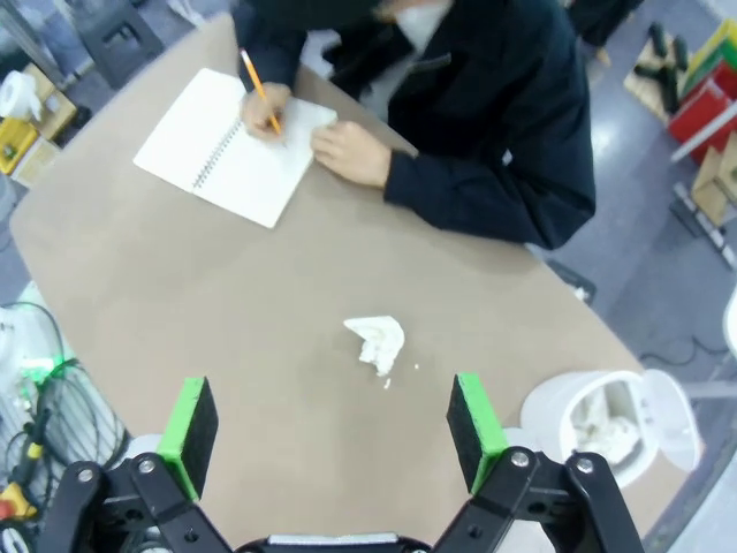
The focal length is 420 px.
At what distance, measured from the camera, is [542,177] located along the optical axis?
18.92 inches

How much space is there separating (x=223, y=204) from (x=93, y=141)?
0.325 metres

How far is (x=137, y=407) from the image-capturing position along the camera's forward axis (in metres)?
0.526

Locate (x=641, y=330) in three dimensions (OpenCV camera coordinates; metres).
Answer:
(1.081, 0.169, 1.412)

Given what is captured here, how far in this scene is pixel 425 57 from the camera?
0.514 metres

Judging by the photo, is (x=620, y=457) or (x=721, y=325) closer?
(x=620, y=457)

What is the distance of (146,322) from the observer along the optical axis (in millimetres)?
550

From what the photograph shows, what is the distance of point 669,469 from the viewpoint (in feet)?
1.617

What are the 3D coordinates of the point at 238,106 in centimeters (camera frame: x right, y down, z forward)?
(-21.1, -29.3, 61.4)

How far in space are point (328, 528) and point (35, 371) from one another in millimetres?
632

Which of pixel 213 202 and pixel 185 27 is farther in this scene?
pixel 185 27

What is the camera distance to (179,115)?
61.5 centimetres

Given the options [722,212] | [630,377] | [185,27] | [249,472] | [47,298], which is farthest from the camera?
[185,27]

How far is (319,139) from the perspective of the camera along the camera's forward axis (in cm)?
54.4

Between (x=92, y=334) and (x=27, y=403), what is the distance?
0.298 m

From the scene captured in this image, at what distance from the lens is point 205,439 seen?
4.62 inches

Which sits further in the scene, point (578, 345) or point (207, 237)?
point (207, 237)

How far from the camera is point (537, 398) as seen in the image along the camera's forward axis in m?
0.493

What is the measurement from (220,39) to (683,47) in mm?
2429

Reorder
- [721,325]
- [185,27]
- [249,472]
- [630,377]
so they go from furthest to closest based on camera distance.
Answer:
[185,27] > [721,325] > [249,472] > [630,377]

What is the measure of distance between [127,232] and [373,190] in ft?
1.274

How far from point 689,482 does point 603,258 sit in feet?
3.553

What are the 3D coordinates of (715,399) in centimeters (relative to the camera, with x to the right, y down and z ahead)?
(155.1, 50.1, 136.2)
